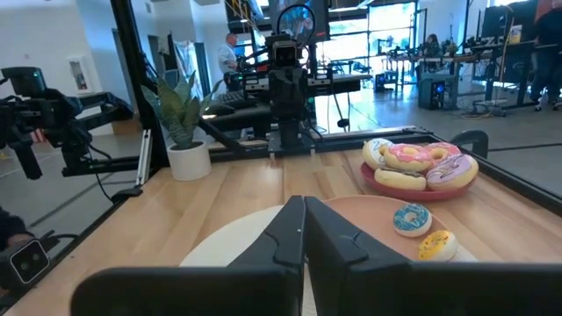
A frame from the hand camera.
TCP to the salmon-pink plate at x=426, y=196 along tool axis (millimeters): 308
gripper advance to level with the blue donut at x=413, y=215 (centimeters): 23.3
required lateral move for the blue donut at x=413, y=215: right
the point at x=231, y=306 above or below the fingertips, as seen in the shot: below
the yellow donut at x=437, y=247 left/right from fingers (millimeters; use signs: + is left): -158
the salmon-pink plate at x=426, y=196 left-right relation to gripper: right
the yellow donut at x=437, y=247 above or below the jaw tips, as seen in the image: below
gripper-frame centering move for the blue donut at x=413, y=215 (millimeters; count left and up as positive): -166, -145
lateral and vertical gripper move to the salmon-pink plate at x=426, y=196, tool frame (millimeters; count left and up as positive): -222, -156
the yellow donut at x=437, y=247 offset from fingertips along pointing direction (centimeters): 15.5
